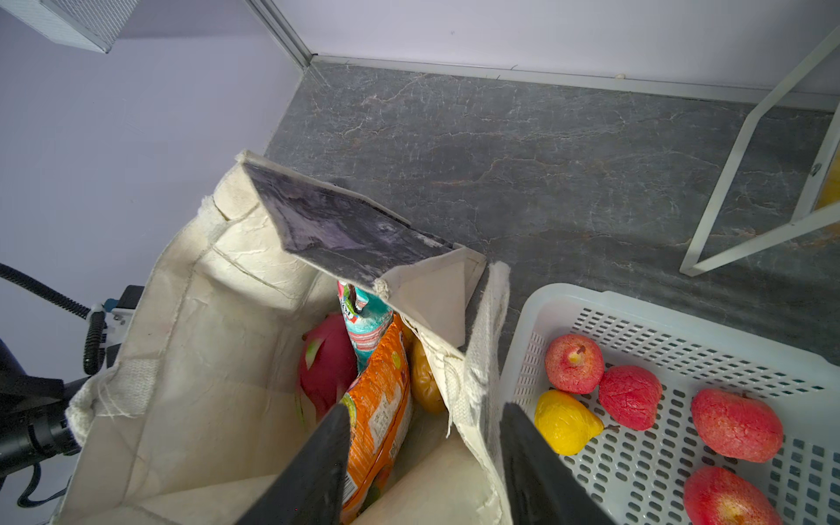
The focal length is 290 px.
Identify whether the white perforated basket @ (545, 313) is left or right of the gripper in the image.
Right, as far as I can tell.
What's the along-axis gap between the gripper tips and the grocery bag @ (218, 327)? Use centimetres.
About 17.2 centimetres along the axis.
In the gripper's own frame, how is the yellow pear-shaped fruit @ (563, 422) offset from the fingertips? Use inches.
It's 5.4 inches right, 7.0 inches down and 4.8 inches forward in the gripper's frame.
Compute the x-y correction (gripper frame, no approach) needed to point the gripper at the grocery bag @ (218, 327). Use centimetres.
To center the grocery bag @ (218, 327) on the tool axis, the gripper moves 20.4 centimetres left and 10.7 centimetres down.
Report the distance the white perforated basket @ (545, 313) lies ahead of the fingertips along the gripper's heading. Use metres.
Estimated 0.171 metres.
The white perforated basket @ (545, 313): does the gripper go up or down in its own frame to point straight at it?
In the end effector's frame, pointing straight at the white perforated basket @ (545, 313) requires the gripper to move down.
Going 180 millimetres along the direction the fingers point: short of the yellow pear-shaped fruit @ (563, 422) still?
No.
